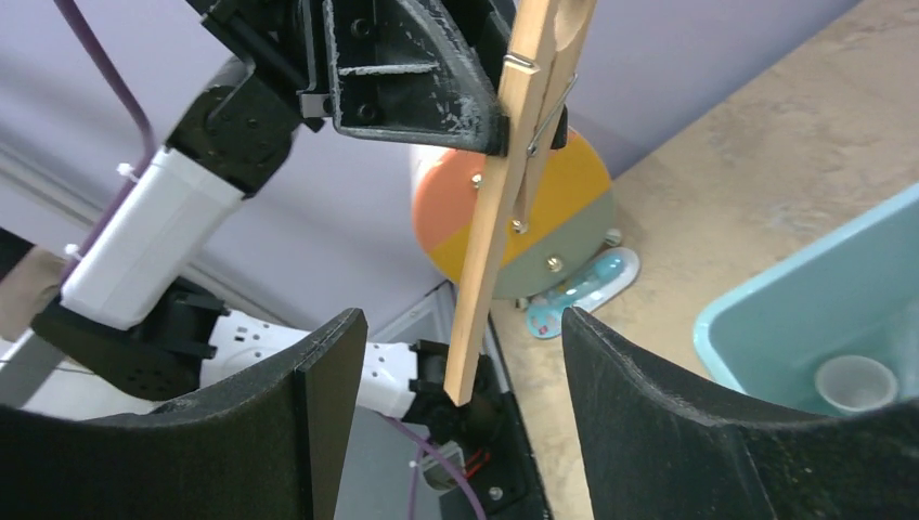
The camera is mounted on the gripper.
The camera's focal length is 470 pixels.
Input: Figure out the distance from the fingertips to the wooden clip. Answer in cm.
Output: 8.7 cm from the fingertips.
